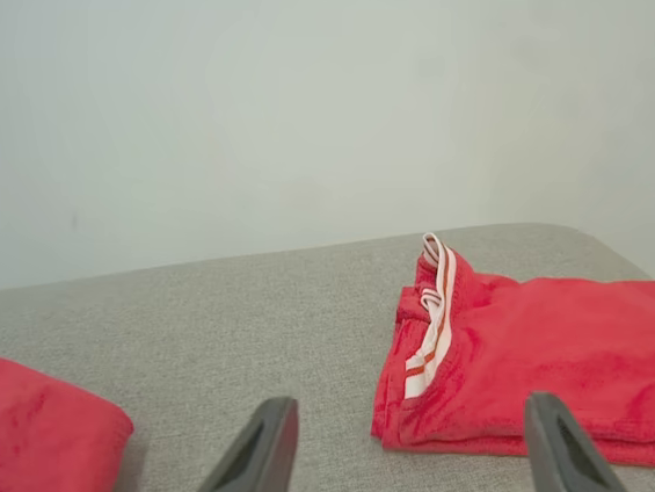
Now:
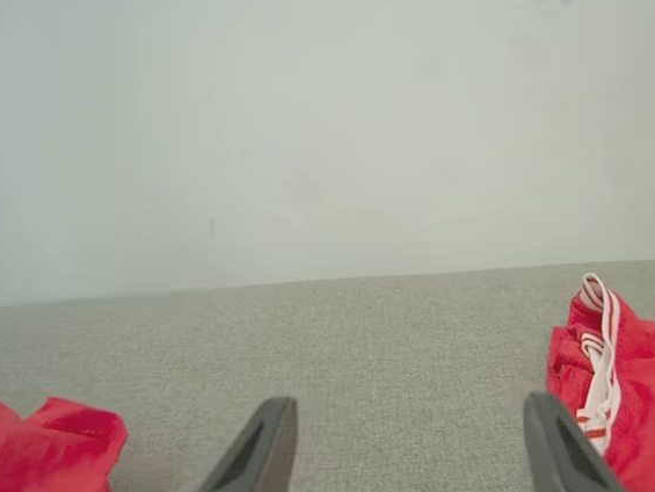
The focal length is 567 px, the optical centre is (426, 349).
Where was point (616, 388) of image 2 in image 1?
[446, 334]
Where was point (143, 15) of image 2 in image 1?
out of view
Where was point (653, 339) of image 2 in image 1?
[489, 290]
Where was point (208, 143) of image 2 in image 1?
[56, 131]
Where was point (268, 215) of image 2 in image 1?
[130, 203]
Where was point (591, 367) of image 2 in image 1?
[429, 318]
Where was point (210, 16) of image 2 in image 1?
out of view
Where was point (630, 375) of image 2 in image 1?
[463, 322]
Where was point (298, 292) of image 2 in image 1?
[157, 276]
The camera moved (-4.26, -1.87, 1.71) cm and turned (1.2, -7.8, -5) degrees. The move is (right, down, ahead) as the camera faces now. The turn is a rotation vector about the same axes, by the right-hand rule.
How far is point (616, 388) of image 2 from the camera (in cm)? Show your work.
Same point in image 1: (446, 334)
Lens distortion: small
Without the rotation = (446, 334) rotated by (-1.2, 7.8, 5) degrees = (525, 351)
Shift in x = 525 - 616 = -91 px
Pixels from centre = 525 - 426 = 99 px
Depth = (focal length * move right - pixels from centre * move ahead) / shift = (567 * (-4.26) - 99 * 1.71) / (-91) = (-2415.42 - 169.29) / (-91) = -2584.71 / (-91) = 28.4 cm
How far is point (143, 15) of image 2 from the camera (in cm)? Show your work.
Same point in image 1: out of view, so can't triangulate
Estimated depth: about 51.7 cm
